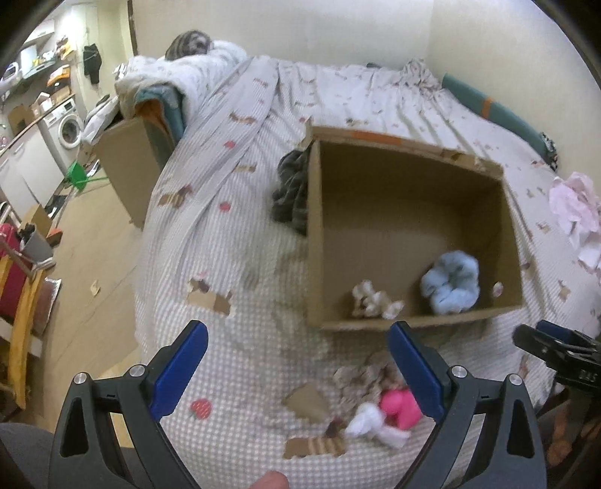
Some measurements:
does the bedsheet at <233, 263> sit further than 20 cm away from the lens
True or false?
true

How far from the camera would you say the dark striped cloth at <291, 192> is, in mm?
Its depth is about 326 mm.

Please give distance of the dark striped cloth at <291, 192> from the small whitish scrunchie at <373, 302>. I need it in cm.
19.0 cm

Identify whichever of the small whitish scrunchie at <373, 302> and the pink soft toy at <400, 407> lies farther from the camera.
The small whitish scrunchie is more distant.

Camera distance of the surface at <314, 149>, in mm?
About 216 mm from the camera.

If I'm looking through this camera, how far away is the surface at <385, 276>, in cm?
28.6 cm from the camera.

